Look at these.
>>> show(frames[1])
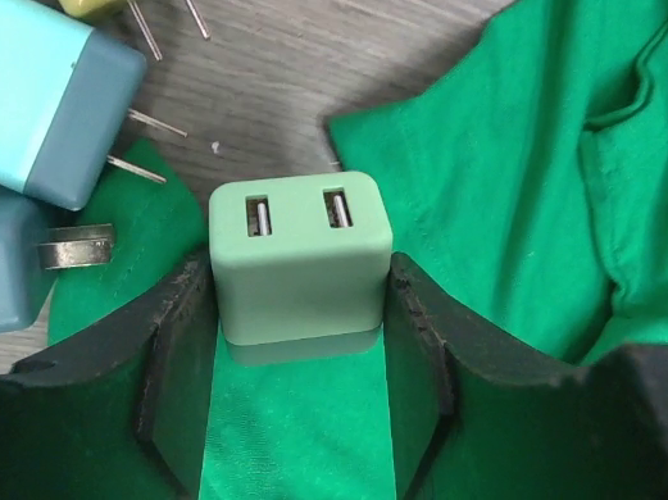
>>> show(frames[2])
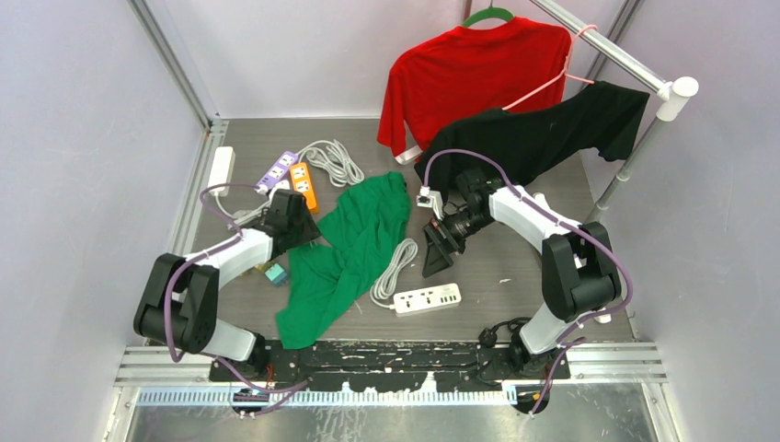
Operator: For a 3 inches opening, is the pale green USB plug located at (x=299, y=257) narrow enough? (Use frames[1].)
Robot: Yes.
